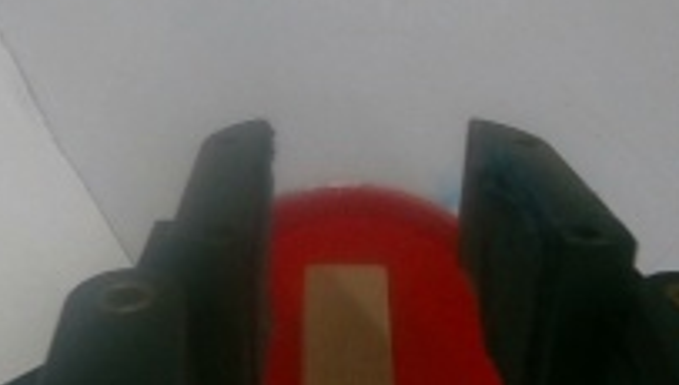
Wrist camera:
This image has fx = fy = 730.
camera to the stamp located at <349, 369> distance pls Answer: roughly 12.4 cm
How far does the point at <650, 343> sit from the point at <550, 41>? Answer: roughly 16.0 cm
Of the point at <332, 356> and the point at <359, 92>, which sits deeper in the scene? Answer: the point at <359, 92>
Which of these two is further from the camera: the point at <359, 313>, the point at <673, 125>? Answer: the point at <673, 125>
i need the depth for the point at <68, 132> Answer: roughly 18.2 cm
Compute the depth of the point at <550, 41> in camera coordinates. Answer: roughly 21.3 cm
